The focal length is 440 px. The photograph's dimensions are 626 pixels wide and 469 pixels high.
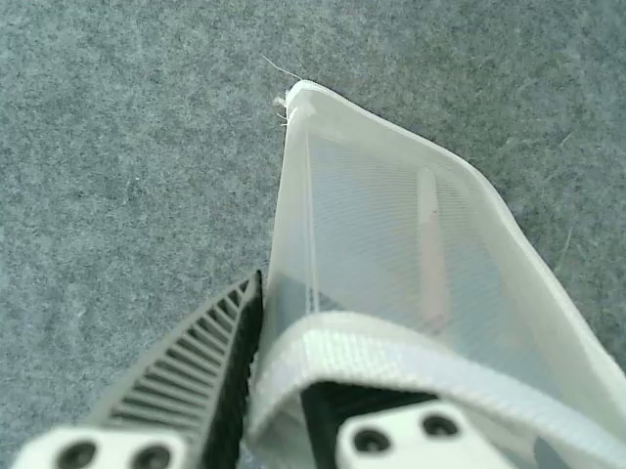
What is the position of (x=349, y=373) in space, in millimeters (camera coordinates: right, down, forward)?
(7, 26, 84)

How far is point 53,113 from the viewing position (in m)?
0.24

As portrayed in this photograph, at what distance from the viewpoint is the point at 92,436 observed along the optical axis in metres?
0.07

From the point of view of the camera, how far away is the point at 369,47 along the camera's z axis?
0.26 metres

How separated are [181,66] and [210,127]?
0.120 feet

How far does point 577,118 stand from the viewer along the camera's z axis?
286mm

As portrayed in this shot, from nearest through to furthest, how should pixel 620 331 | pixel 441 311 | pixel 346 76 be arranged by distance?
pixel 441 311 < pixel 346 76 < pixel 620 331

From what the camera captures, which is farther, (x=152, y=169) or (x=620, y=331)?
(x=620, y=331)

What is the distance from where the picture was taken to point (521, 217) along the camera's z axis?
28.3cm

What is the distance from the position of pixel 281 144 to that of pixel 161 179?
71 millimetres

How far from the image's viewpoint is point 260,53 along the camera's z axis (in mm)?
254

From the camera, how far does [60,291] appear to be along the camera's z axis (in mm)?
244

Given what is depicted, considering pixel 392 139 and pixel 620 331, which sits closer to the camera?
pixel 392 139

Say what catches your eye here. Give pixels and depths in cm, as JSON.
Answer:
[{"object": "pouch", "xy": [391, 245], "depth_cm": 23.8}, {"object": "grey table", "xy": [118, 147], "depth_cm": 24.5}]

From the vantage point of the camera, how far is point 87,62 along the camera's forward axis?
0.791 ft

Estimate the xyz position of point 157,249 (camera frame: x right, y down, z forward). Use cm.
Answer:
(-8.7, 0.8, 25.1)

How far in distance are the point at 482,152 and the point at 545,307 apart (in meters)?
0.10

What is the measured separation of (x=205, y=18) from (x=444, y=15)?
0.467 feet
